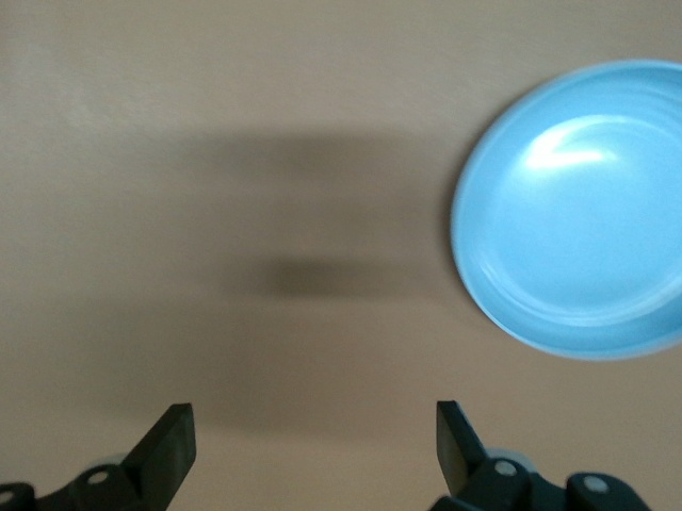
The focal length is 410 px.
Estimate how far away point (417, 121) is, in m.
0.29
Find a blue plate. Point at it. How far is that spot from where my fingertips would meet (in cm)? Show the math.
Where the fingertips would meet: pixel (316, 407), depth ≈ 16.4 cm
Blue plate: pixel (567, 210), depth ≈ 28.7 cm
Forward = object depth − fingertip depth = 28.7 − 16.4 = 12.3 cm
Right of the fingertips ≈ 16.8 cm
Down from the fingertips ≈ -9.3 cm
Distance = √(forward² + right² + down²) = √(12.3² + 16.8² + (-9.3)²) = 22.8 cm
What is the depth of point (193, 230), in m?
0.34
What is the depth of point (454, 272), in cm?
31.5
